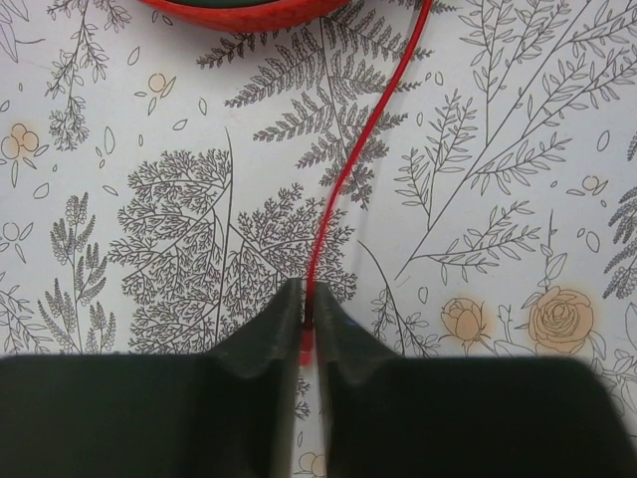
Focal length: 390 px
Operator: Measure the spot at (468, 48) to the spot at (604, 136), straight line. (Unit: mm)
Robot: 63 millimetres
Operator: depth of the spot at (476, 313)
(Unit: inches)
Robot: 6.4 inches
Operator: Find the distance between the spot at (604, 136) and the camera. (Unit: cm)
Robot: 15.0 centimetres
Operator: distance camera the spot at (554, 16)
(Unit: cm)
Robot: 14.6 centimetres
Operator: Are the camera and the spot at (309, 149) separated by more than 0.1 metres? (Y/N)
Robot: Y
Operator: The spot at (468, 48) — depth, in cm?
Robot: 14.9 centimetres
